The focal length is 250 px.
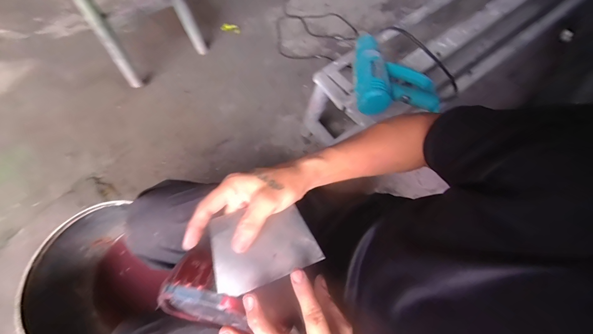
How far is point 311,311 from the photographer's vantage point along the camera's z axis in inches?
9.93

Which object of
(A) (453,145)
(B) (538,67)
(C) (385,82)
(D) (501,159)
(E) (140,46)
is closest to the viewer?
(D) (501,159)

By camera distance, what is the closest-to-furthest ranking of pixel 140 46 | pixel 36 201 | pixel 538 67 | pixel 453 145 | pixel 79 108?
pixel 453 145
pixel 538 67
pixel 36 201
pixel 79 108
pixel 140 46

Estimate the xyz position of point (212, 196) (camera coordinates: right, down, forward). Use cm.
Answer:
(-9.7, 3.4, 28.9)

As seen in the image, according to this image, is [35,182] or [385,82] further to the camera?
[35,182]

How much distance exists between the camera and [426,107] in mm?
576

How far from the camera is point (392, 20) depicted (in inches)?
48.08

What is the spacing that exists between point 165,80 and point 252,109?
0.476 m

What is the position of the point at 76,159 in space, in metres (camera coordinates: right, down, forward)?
(-0.926, -0.032, 1.052)

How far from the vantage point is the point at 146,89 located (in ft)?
3.796

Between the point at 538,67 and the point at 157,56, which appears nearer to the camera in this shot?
the point at 538,67

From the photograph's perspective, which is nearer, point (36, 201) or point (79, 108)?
point (36, 201)

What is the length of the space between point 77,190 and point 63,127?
363 mm

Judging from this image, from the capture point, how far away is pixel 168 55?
1.316 metres

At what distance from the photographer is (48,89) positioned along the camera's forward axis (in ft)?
3.837

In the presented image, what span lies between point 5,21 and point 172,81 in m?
1.007

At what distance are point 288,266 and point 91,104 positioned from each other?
1.338m

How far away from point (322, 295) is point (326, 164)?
0.524ft

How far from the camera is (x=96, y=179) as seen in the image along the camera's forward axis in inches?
38.87

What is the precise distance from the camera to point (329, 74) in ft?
2.129

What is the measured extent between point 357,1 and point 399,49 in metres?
0.354

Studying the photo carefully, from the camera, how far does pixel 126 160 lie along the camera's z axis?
104.2cm

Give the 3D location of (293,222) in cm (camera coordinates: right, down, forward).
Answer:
(-0.3, 6.9, 31.2)
